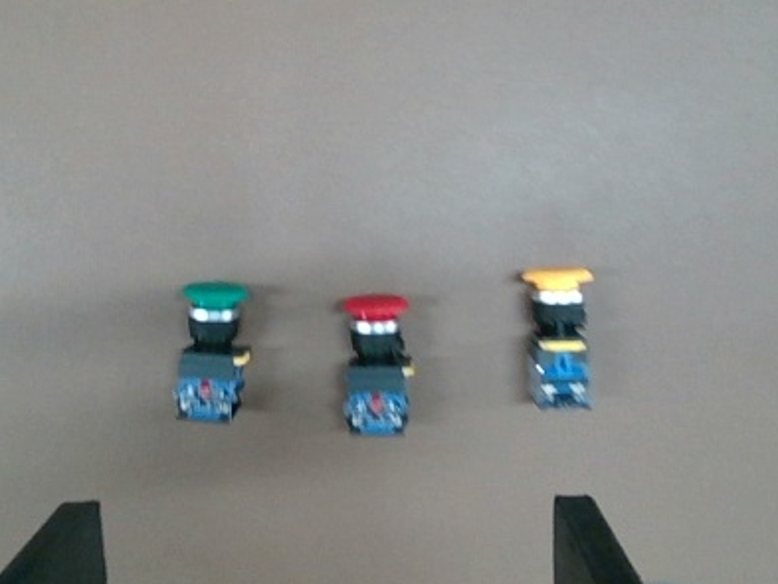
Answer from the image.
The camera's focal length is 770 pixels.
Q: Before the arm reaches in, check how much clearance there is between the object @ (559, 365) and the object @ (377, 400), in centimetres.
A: 6.6 centimeters
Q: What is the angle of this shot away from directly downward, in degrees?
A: 6°
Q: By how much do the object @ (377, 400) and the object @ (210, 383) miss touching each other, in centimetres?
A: 5.6 centimeters
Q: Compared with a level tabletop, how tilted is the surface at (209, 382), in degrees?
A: 6°
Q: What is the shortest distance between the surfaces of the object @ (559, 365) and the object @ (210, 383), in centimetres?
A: 15.8 centimeters
